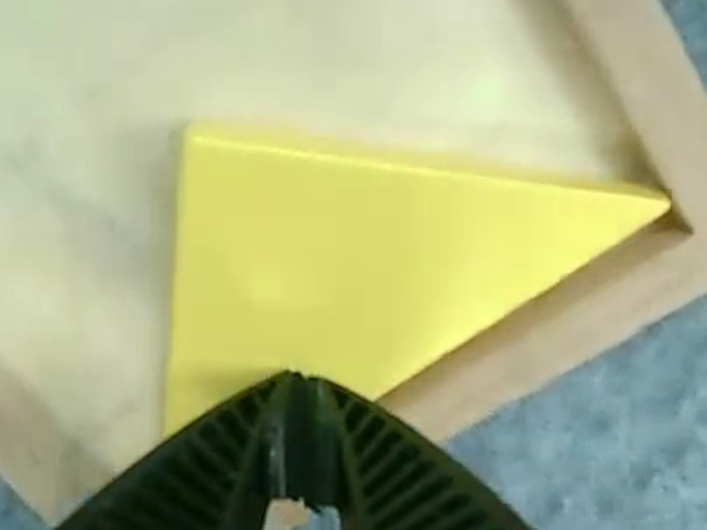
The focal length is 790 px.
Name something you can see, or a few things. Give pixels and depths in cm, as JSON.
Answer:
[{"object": "large yellow wooden triangle", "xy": [354, 271], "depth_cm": 11.6}, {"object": "square wooden tray", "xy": [695, 184], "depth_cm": 10.9}]

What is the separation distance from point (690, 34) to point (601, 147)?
0.064 ft

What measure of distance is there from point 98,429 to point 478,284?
6.7cm

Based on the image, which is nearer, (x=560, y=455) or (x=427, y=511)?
(x=427, y=511)

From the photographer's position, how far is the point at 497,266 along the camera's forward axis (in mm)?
116

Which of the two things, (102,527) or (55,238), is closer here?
(102,527)

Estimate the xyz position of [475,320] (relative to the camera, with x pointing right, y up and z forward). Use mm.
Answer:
(18, -8, 119)

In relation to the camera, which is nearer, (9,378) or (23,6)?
(23,6)

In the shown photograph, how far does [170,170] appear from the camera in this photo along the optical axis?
0.379 ft

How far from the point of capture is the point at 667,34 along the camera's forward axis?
0.10 meters

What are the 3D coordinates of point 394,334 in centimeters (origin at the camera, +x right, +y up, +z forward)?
(0.6, -1.1, 12.1)

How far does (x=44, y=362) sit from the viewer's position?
0.420 feet

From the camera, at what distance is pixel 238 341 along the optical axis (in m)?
0.12

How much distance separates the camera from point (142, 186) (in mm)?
117

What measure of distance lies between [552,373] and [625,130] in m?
0.04

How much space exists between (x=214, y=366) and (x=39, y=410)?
32 mm

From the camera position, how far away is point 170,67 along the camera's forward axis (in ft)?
0.36

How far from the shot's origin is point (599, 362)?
0.13 m
